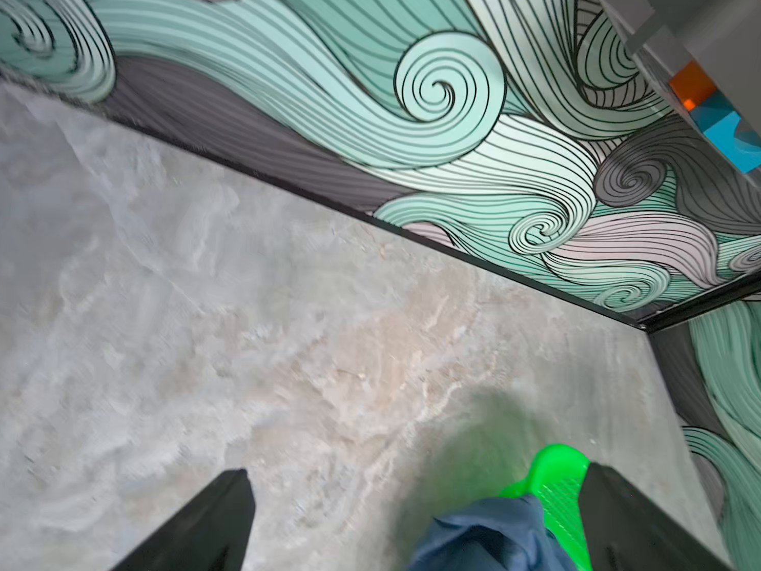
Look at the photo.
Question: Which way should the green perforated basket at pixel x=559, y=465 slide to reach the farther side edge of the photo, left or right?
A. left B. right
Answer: A

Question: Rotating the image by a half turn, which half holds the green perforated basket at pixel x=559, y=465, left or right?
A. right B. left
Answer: B

